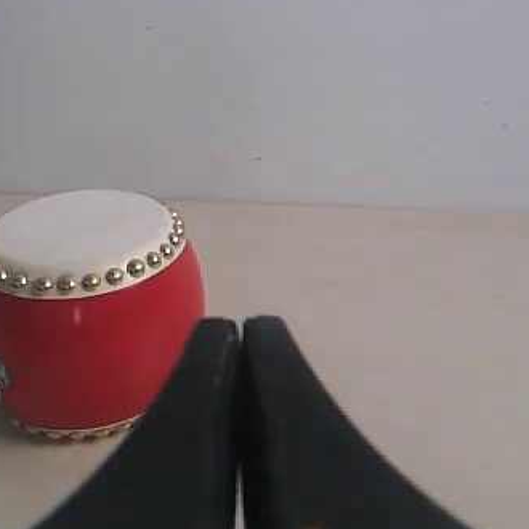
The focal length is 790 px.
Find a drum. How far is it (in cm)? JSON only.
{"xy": [84, 313], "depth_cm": 39.7}
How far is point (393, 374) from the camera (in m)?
0.476
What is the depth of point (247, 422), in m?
0.098
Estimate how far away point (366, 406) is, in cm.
44.9
